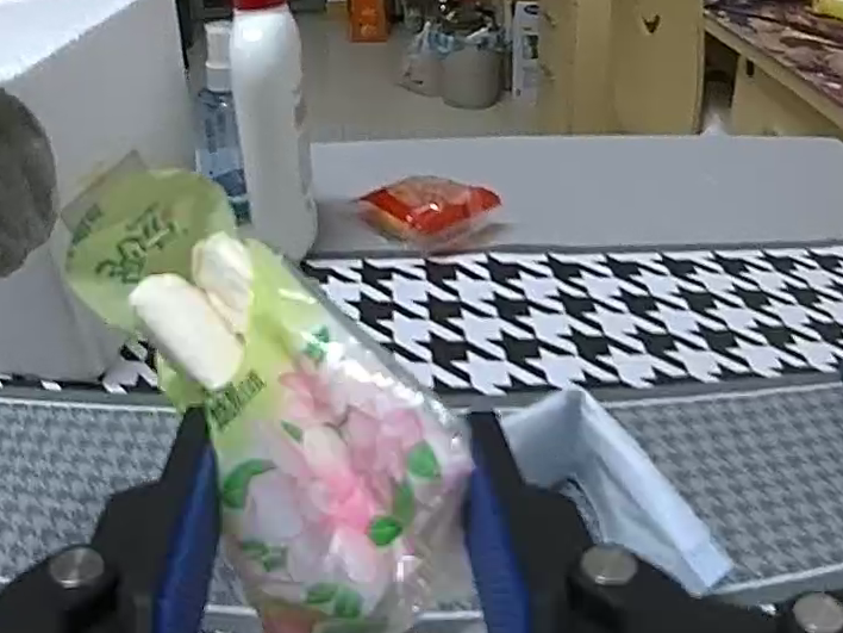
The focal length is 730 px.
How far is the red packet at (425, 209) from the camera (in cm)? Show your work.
Physical size ≈ 8.4 cm
Endpoints: (358, 209), (495, 209)
Apparent size = 495 - 358 = 137 px
Distance from the camera = focal length * physical size / apparent size = 730 * 8.4 / 137 = 44.8 cm
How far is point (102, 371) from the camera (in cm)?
34.8
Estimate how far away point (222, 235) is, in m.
0.140
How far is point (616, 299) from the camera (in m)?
0.375
